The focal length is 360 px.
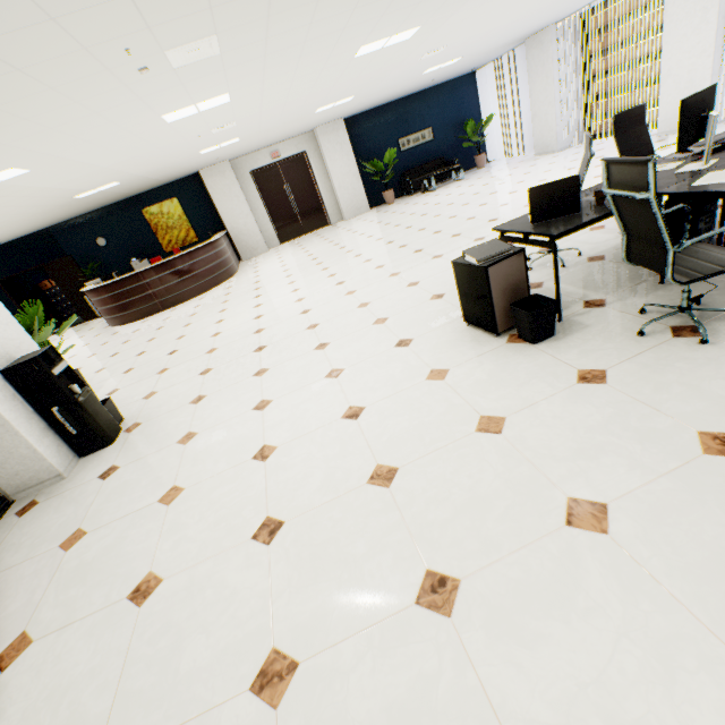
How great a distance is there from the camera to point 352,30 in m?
4.45

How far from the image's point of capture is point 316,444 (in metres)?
2.69

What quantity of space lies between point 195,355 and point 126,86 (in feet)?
10.6

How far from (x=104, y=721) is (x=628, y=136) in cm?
630

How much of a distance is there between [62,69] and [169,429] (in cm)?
316

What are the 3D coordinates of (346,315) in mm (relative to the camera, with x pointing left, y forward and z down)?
(218, 4812, -624)

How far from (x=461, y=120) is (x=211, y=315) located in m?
12.0

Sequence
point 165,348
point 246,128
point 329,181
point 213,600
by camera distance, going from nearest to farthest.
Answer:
point 213,600
point 165,348
point 246,128
point 329,181

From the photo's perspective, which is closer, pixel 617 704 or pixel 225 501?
pixel 617 704

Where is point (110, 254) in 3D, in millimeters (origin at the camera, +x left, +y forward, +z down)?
(8414, 12102, -3612)

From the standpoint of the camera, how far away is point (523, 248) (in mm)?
2896

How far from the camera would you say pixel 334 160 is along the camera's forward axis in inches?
489

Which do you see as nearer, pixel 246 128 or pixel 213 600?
pixel 213 600

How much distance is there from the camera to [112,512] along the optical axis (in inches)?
110

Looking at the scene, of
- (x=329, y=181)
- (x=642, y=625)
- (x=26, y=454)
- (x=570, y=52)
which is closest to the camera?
(x=642, y=625)

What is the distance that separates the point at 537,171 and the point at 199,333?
8953 mm

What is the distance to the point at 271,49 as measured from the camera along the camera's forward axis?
4.09 meters

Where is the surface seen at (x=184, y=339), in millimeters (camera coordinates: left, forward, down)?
(3172, 6445, -413)

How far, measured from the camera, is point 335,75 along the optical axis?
628cm

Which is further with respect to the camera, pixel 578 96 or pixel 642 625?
pixel 578 96

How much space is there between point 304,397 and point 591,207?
2.87m

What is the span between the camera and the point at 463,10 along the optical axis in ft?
17.6

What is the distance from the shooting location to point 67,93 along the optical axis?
10.9 ft
